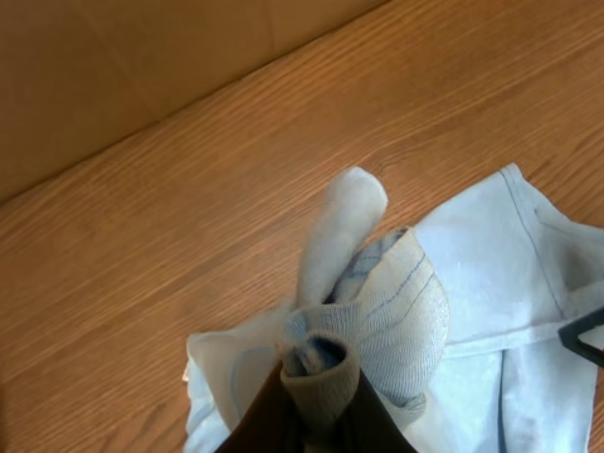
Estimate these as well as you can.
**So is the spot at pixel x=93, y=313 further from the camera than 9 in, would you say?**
Yes.

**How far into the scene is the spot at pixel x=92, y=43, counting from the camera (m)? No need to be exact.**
I'd say 0.31 m.

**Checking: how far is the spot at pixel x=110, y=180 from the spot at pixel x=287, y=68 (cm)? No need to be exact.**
I'd say 23 cm.

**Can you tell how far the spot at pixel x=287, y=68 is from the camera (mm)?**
Approximately 459 mm.

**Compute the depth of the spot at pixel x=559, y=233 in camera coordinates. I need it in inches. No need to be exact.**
Around 16 in.

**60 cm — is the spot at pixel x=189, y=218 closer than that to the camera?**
Yes.

